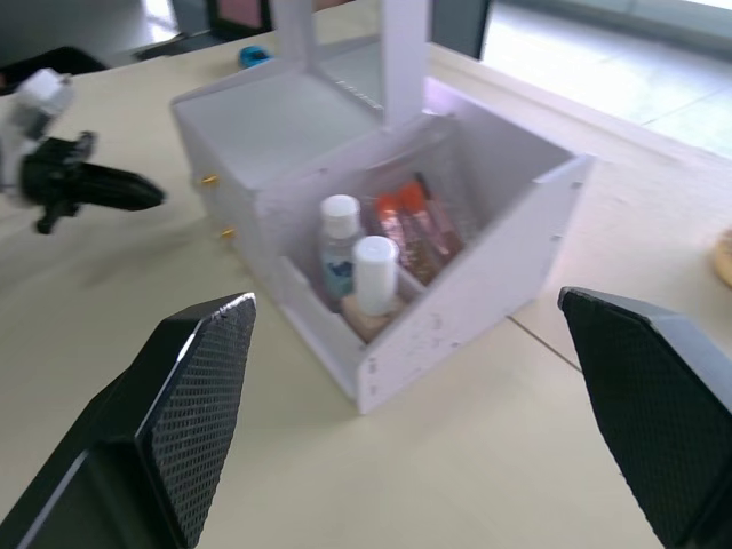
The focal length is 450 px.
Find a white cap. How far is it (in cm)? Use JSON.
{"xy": [374, 252], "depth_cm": 27.2}
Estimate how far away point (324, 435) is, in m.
0.307
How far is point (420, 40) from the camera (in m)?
0.322
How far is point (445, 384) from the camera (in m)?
0.334
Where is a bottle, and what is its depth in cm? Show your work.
Pixel: (339, 211)
Opposite edges: (339, 300), (343, 196)
Span in pixels = sqrt((343 - 339)^2 + (300 - 196)^2) = 104 px
True span ≈ 7.8 cm
Distance from the camera = focal length * true span / span in pixels = 450 * 7.8 / 104 = 33.8 cm
